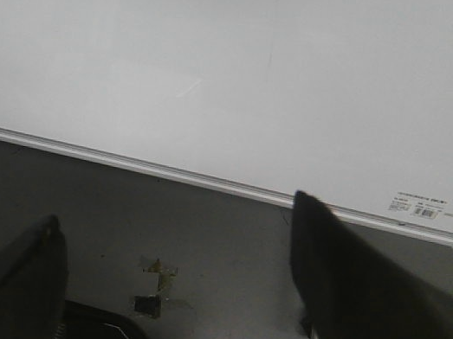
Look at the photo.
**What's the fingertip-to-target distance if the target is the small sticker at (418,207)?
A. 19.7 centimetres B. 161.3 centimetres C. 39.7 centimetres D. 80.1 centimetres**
C

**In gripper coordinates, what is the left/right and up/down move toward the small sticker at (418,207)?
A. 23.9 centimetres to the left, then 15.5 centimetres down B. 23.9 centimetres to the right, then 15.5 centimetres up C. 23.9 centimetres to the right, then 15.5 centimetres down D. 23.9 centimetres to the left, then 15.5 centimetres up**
C

